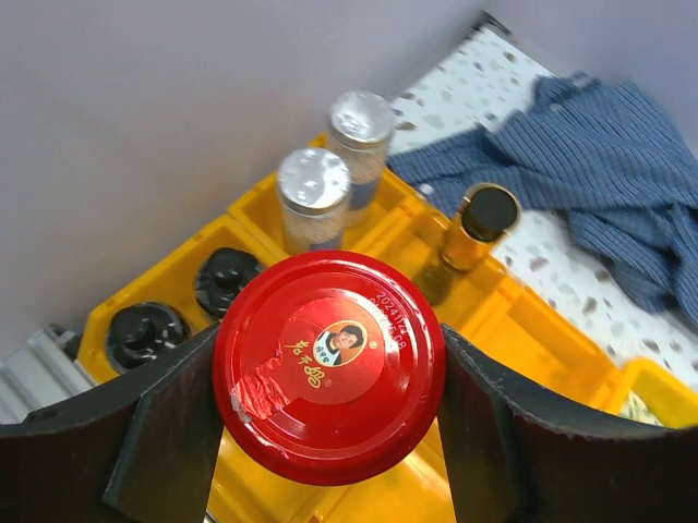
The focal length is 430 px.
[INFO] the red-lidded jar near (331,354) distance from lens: 11.3 cm
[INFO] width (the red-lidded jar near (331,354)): 6.3 cm
